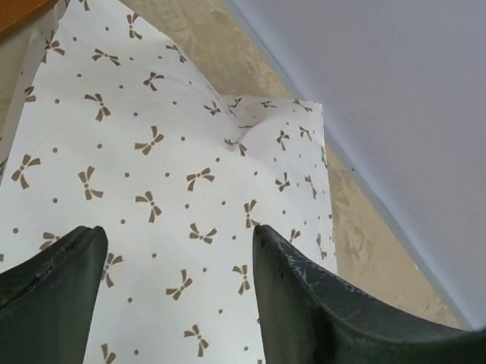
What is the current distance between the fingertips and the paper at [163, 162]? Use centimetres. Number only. 10.7
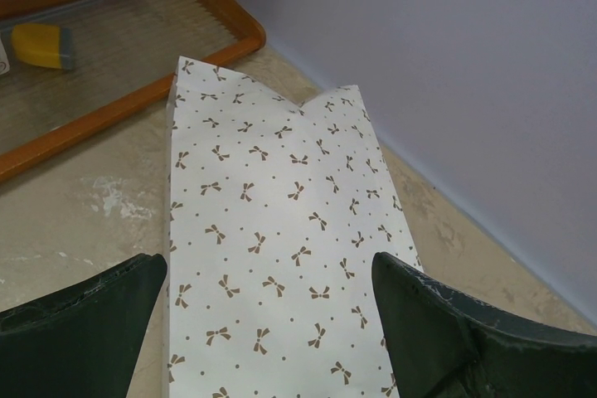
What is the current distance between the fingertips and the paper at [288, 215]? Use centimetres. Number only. 15.9
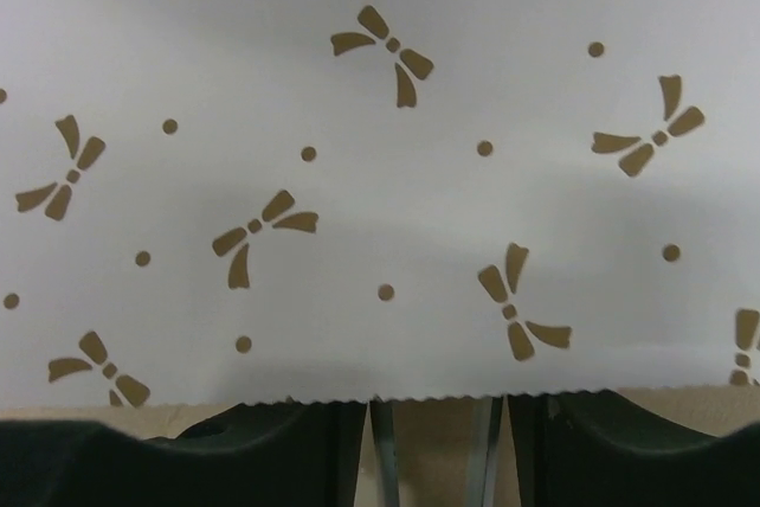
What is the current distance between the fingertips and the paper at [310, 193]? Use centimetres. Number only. 6.2
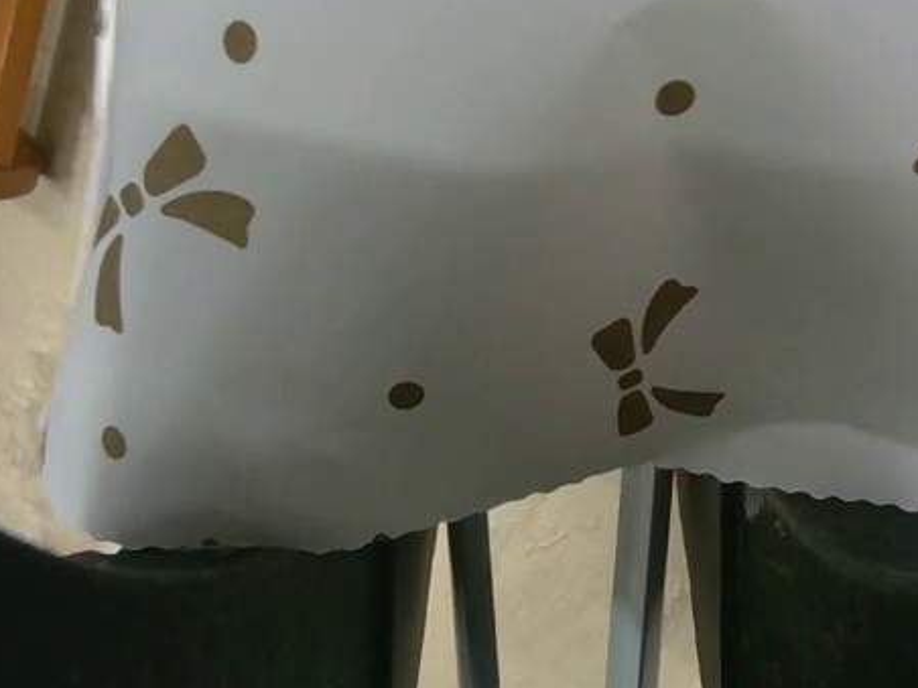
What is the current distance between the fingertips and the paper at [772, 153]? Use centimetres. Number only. 8.2
